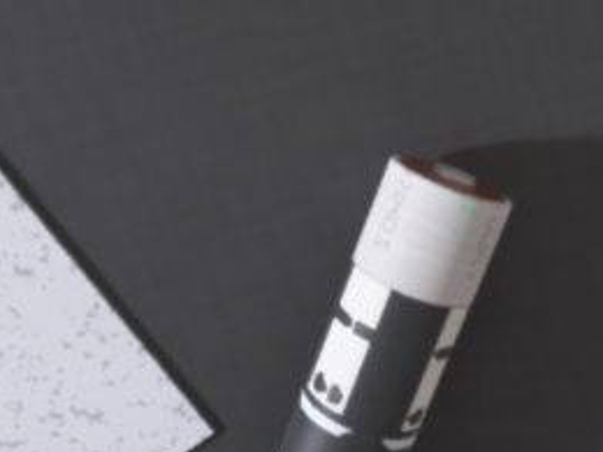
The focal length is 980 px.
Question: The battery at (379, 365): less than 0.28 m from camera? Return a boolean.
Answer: true

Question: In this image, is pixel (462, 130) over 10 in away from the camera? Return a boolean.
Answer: false

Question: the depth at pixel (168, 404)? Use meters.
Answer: around 0.181 m

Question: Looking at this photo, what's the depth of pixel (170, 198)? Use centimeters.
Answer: around 17.4 cm

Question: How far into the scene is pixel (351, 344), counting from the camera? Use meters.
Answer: around 0.156 m

